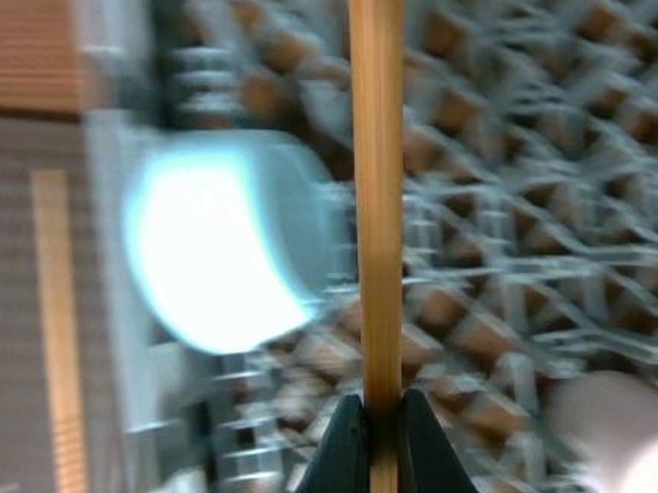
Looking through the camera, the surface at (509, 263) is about 31 cm away.
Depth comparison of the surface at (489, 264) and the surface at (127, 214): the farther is the surface at (489, 264).
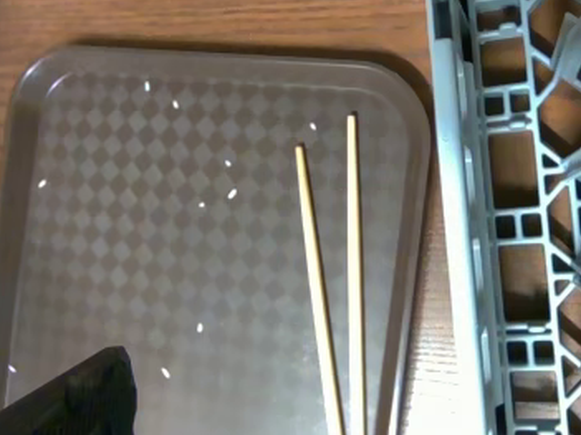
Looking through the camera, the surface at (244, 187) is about 35 cm away.
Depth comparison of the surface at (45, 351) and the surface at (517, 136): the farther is the surface at (45, 351).
